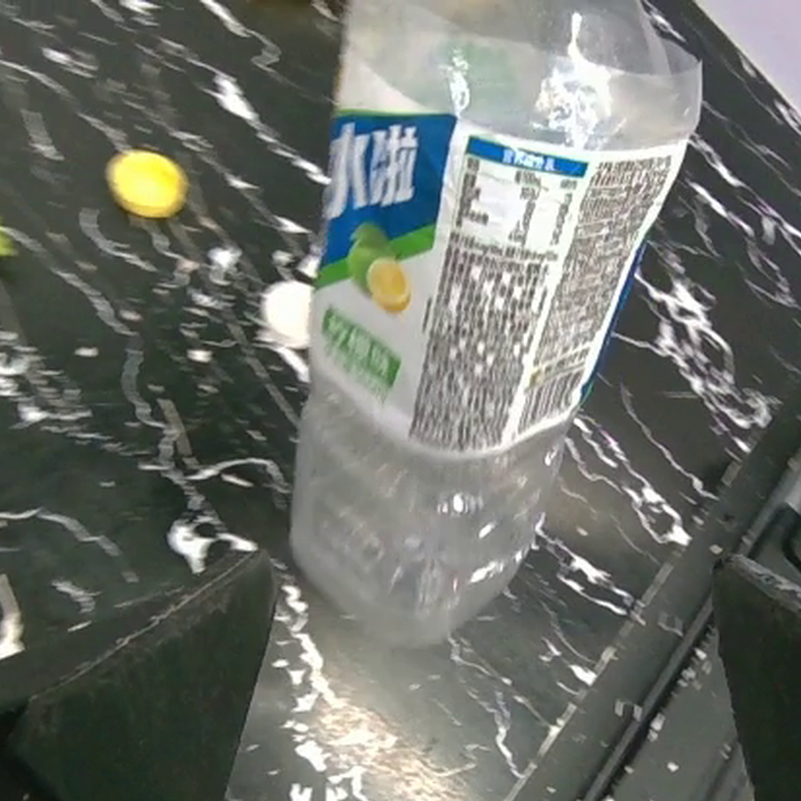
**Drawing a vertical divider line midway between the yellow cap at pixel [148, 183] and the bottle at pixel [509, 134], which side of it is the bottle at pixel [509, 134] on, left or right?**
Right.

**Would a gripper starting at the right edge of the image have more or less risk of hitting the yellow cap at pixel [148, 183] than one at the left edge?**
Less.

